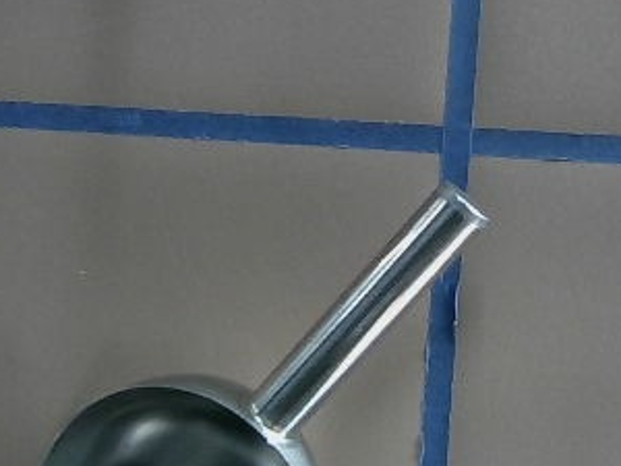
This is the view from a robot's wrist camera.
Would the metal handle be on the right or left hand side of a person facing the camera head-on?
left
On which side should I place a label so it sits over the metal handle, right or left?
right
